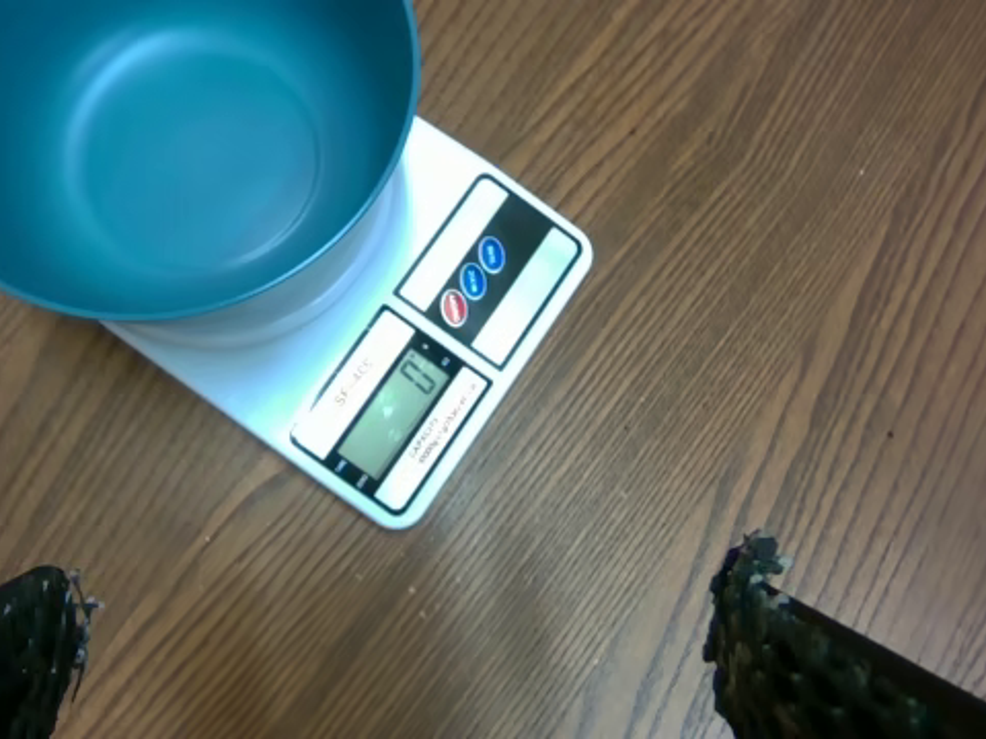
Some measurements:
[request] vertical offset of the blue bowl at x=142, y=144 from the tool axis in the gripper's frame?
(A) 4 centimetres up (B) 4 centimetres down
[reply] (A)
[request] how far in front of the tool tip is the blue bowl at x=142, y=144, along the approach
(A) 21 centimetres (B) 12 centimetres (C) 68 centimetres (D) 38 centimetres
[reply] (A)
[request] Robot, is the white scale at x=362, y=366 under 40 centimetres from your finger tips?
(A) Yes (B) No
[reply] (A)
[request] Side offset from my fingertips to the blue bowl at x=142, y=144?
(A) 10 centimetres left (B) 10 centimetres right
[reply] (A)
